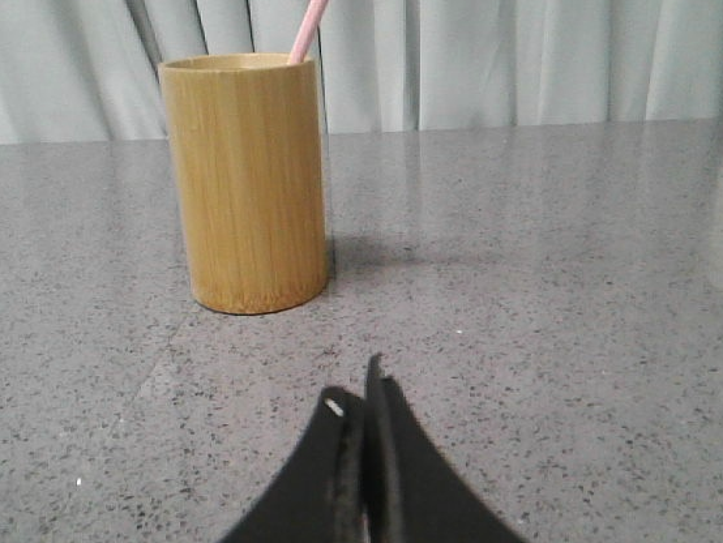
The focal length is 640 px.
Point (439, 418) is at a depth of 10.4 inches.
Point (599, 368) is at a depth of 11.5 inches.
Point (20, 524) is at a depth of 8.8 inches.
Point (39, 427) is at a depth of 10.7 inches.
